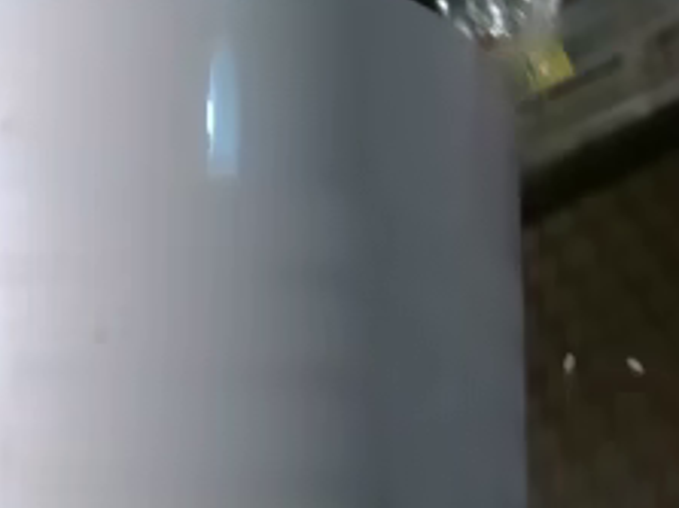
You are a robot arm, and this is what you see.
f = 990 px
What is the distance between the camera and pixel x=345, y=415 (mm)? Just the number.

73

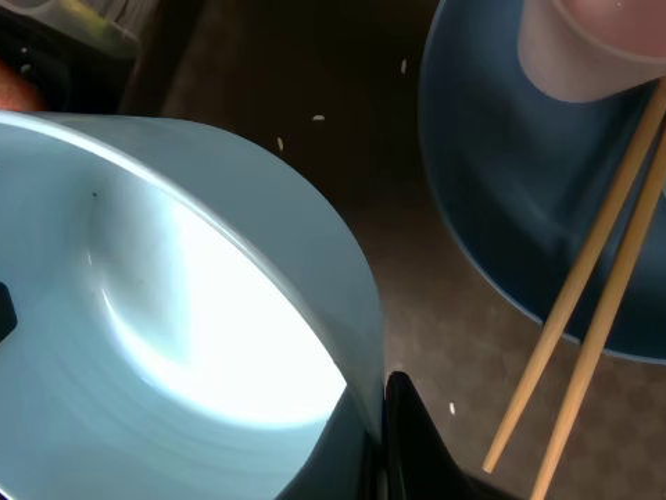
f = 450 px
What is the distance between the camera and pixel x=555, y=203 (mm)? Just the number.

213

